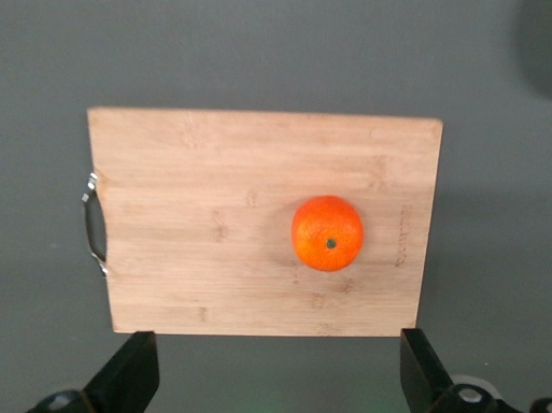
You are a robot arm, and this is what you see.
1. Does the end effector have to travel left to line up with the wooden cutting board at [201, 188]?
Yes.
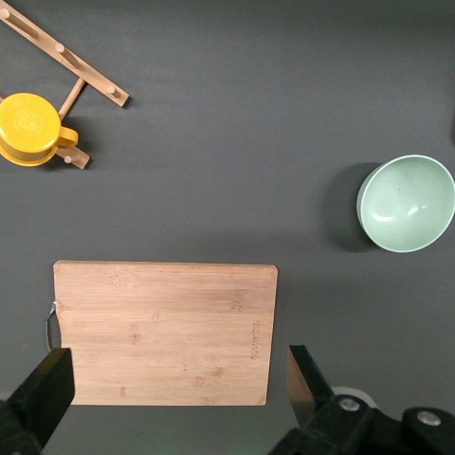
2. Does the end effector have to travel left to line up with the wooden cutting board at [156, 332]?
Yes.
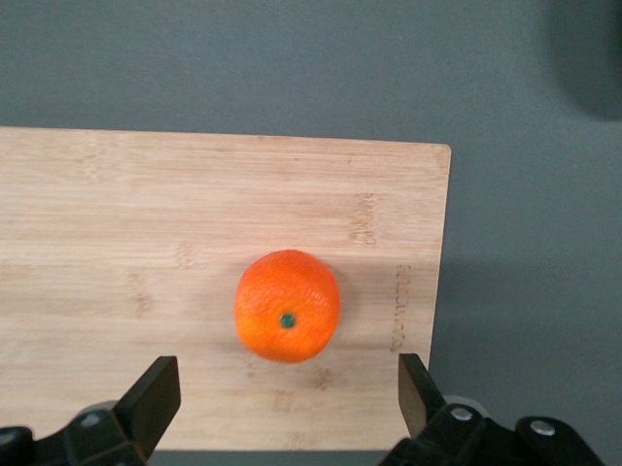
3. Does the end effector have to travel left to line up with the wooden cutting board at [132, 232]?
Yes.
